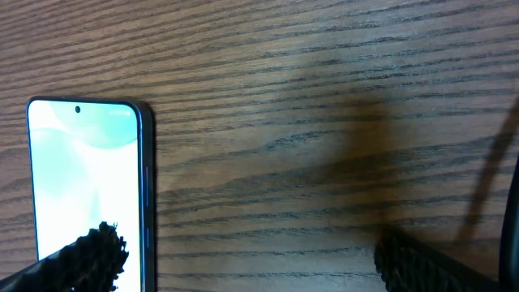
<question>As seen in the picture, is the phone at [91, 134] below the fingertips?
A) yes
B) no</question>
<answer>B)</answer>
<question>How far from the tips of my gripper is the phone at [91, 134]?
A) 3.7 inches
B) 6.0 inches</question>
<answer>A)</answer>
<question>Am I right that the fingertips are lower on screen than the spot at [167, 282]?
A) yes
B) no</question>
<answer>B)</answer>
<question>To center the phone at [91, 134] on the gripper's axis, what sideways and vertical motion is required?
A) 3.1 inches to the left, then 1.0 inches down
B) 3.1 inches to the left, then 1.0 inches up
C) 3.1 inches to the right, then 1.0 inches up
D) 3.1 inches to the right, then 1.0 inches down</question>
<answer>B)</answer>
